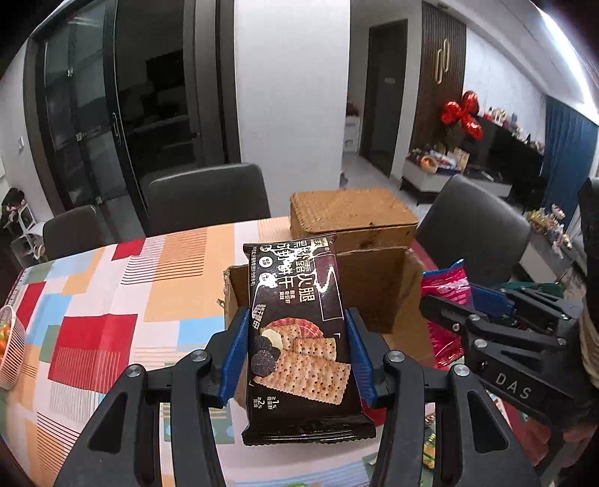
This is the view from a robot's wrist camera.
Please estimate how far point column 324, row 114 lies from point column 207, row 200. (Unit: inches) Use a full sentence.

The distance from point column 324, row 114 to point column 207, row 200 is 35 inches.

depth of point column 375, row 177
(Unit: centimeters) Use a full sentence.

The camera sees point column 375, row 177 at a depth of 264 centimeters.

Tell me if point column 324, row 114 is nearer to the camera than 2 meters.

yes

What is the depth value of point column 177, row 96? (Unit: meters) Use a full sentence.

From where the picture was taken, point column 177, row 96 is about 1.06 meters away.

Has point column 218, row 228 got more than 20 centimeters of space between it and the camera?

yes

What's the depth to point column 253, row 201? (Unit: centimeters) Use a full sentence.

Measured from the camera, point column 253, row 201 is 66 centimeters away.

